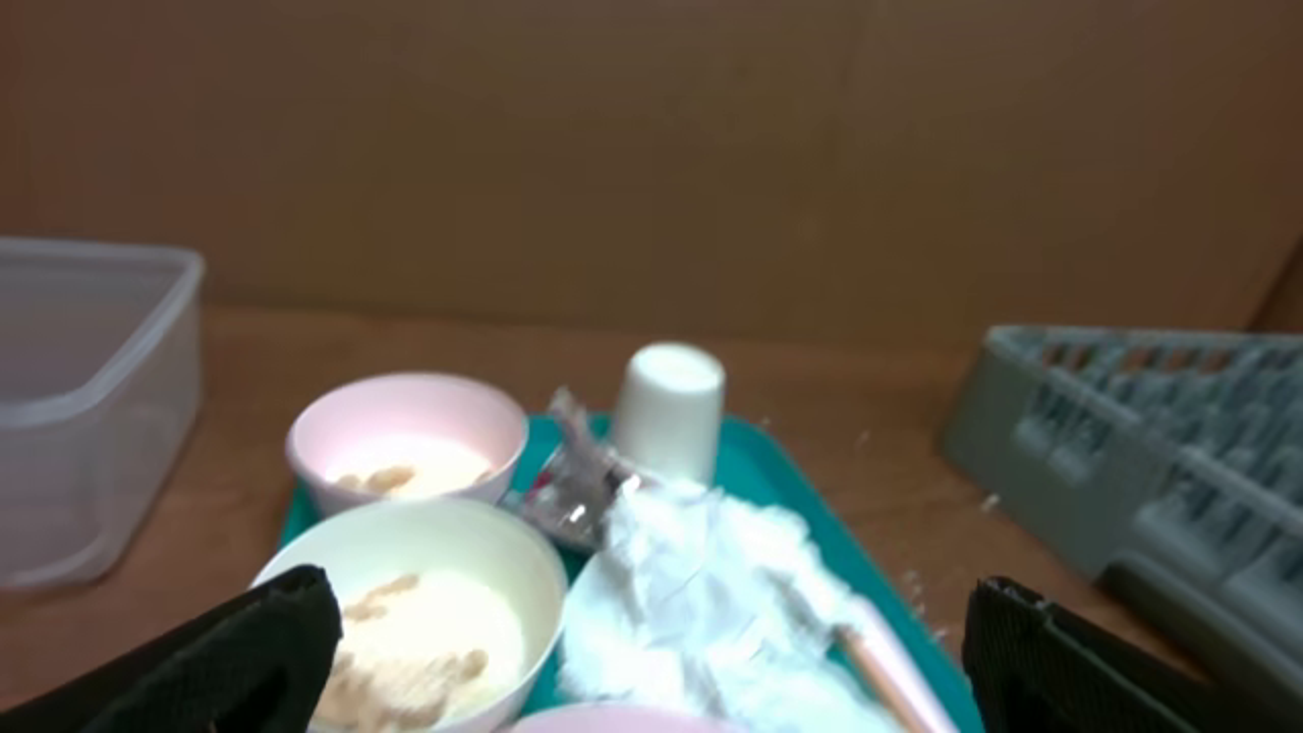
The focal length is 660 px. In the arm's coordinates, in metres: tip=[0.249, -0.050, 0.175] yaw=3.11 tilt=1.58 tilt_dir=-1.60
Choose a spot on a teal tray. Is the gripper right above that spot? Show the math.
Teal tray: pixel (758, 475)
Spot straight below the gripper: below the image
Error right in the image: about 0.105 m
Error up in the image: about 0.304 m
Image right, in the arm's axes = (cos(yaw), sin(yaw)) = (cos(3.11), sin(3.11)) = (-1.000, 0.032)
Image up, in the arm's axes = (-sin(yaw), cos(yaw)) = (-0.032, -1.000)
Move = error right * image right + error up * image up = 0.105 * (-1.000, 0.032) + 0.304 * (-0.032, -1.000) = (-0.115, -0.301) m
Goal = tip + move = (0.249, -0.050) + (-0.115, -0.301) = (0.134, -0.351) m
Distance to move = sqrt((-0.115)^2 + (-0.301)^2) = 0.322 m
Lined up (within 0.02 m)? 0.322 >= 0.02, so no
